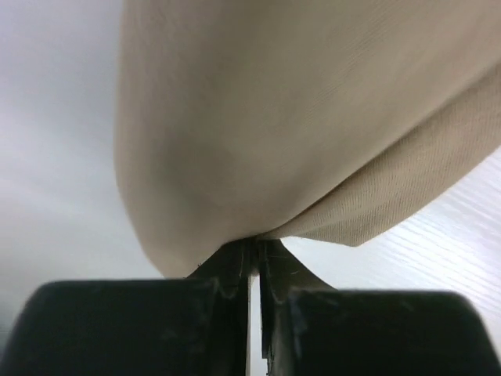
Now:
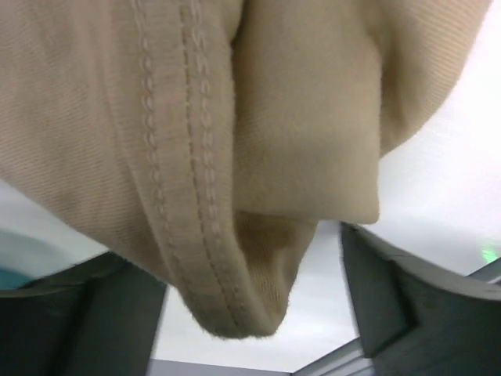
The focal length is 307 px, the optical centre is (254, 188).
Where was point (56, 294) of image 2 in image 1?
on the gripper
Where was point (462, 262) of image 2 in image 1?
out of view
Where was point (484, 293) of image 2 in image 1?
on the gripper
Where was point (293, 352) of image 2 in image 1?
out of view
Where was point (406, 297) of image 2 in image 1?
on the gripper
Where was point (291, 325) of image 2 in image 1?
out of view
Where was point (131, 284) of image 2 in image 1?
on the gripper
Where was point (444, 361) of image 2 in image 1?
on the gripper
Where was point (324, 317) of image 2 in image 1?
out of view
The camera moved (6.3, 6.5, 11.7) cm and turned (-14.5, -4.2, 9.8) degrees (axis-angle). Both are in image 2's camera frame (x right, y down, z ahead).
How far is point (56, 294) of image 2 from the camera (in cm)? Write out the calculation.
In image 1: it moves with the camera, so can't triangulate
Estimated depth ≈ 6.3 cm
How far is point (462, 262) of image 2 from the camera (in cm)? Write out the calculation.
In image 1: out of view, so can't triangulate
Estimated depth ≈ 17.1 cm
